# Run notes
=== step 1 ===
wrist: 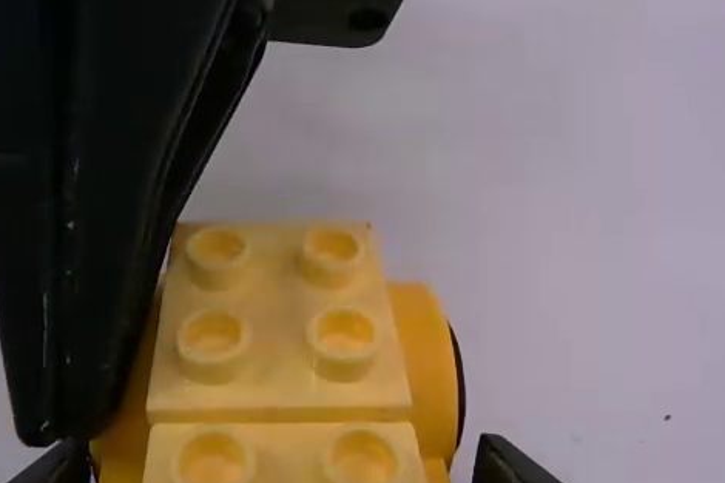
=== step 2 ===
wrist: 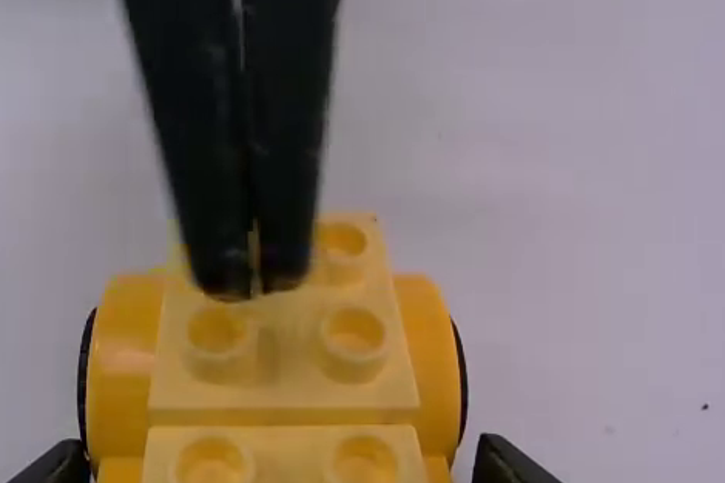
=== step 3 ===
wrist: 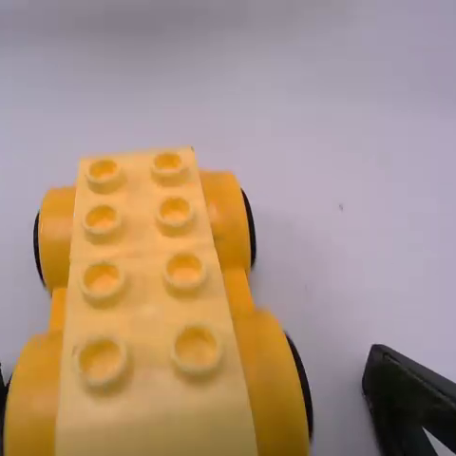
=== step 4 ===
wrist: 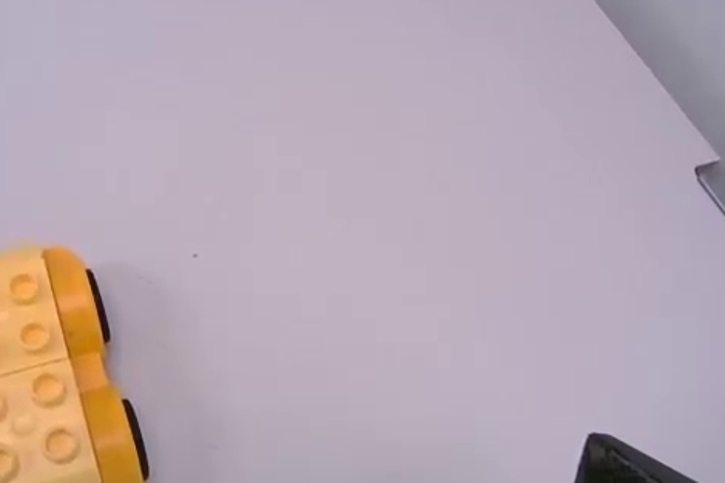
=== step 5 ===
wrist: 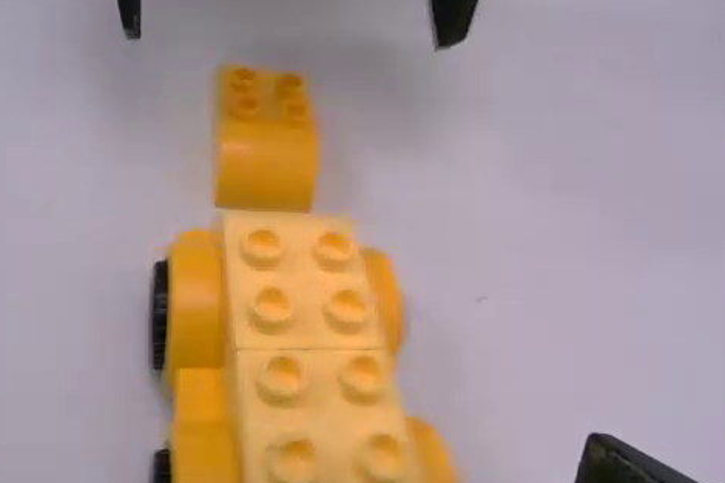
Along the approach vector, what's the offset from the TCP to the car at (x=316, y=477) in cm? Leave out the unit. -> 0.5
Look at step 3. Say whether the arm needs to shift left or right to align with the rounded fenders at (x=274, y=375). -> right
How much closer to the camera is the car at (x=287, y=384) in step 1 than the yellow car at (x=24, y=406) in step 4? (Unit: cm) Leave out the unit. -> 9.1
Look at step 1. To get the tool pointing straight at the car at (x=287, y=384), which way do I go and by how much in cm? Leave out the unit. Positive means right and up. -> +0.0, +2.5
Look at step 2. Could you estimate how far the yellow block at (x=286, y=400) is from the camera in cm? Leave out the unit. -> 7.5
